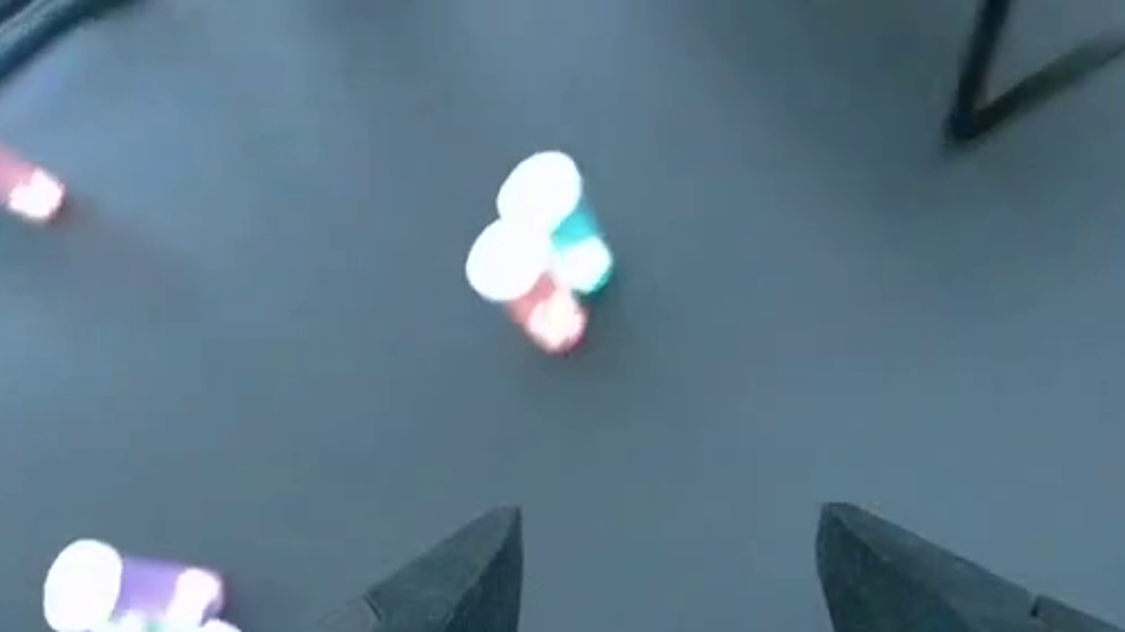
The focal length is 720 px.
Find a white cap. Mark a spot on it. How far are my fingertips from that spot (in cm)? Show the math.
Where the fingertips would meet: at (669, 530), depth ≈ 10.9 cm
White cap: at (86, 572), depth ≈ 25.6 cm
Forward = object depth − fingertip depth = 25.6 − 10.9 = 14.7 cm
Right of the fingertips ≈ -19.4 cm
Down from the fingertips ≈ 4.1 cm
Straight-line distance = √(forward² + right² + down²) = √(14.7² + (-19.4)² + 4.1²) = 24.7 cm
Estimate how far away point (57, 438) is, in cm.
36.6
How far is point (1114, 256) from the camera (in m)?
0.252
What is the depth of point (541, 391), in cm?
29.8
